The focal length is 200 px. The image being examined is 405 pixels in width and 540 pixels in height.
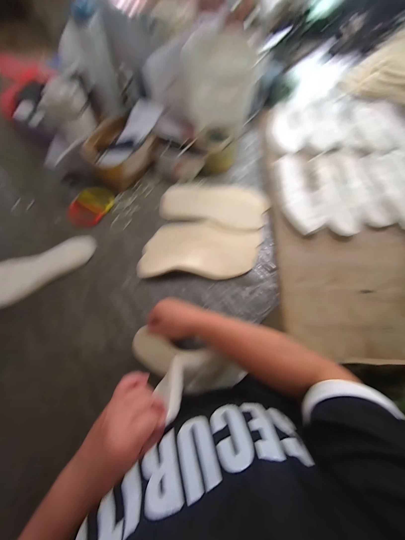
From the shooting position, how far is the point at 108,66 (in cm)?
55.7

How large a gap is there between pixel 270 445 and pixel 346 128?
0.880 metres

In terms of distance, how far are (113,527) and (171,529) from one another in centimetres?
5.7

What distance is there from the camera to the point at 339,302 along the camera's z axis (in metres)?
0.451

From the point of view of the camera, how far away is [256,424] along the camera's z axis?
226mm

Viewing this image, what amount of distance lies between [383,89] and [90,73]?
96.9cm

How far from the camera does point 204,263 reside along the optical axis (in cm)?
48.5

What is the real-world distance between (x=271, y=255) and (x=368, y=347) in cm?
27.6

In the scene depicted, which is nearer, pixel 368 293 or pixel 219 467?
pixel 219 467

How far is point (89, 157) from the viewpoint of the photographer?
21.04 inches

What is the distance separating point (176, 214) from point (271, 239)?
260 mm

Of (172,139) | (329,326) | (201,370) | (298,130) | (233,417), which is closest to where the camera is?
(233,417)

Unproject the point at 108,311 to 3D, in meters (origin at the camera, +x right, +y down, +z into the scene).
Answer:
(-0.209, 0.093, 0.444)

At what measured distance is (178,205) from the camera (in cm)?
55.2

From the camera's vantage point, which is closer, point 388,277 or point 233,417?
point 233,417

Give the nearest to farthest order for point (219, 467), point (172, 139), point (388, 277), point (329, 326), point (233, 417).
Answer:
point (219, 467) < point (233, 417) < point (329, 326) < point (388, 277) < point (172, 139)

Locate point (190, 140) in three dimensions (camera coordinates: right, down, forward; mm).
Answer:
(-33, -366, 563)

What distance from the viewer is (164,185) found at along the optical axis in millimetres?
583

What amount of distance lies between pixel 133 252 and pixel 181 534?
45.4cm

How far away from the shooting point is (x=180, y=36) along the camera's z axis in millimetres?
549

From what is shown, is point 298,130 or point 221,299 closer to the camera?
point 221,299

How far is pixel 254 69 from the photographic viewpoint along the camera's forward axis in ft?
1.731

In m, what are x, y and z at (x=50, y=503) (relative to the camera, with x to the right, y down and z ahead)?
(-0.165, 0.254, 0.216)
